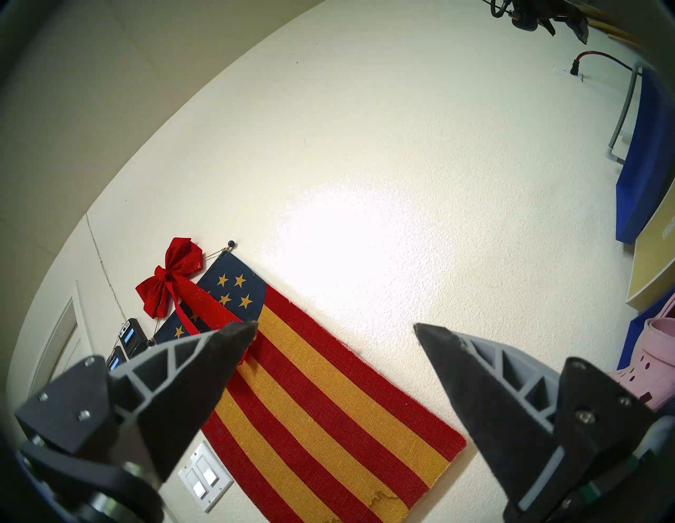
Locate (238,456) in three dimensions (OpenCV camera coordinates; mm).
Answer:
(-193, 390, 452)

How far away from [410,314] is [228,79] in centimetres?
179.1

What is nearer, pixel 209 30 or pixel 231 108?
pixel 231 108

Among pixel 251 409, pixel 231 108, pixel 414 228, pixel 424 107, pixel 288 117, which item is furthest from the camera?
pixel 231 108

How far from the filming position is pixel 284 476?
41.5cm

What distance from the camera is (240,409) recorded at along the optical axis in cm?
50.2

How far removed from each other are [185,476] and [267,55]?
202.9 centimetres

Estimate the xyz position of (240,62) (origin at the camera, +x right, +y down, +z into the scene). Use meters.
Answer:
(-0.653, -1.355, 1.568)

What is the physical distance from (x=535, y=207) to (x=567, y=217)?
2.78 inches

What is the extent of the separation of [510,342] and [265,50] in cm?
204.9

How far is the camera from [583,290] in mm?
400

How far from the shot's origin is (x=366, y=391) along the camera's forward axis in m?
0.446

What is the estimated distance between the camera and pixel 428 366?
44.0 cm

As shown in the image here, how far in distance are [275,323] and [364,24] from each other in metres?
1.648

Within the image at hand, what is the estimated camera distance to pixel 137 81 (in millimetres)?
1220

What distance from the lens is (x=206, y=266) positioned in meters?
0.739

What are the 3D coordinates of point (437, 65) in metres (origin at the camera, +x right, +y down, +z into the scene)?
(0.378, -0.722, 0.846)

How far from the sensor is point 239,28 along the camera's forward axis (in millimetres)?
1410

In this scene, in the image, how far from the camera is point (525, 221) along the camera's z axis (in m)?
0.496

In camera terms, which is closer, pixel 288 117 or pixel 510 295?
pixel 510 295

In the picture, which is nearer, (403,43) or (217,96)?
(403,43)

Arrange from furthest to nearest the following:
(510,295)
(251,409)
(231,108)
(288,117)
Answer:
(231,108)
(288,117)
(251,409)
(510,295)

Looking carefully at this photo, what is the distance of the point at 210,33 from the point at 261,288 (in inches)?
68.78
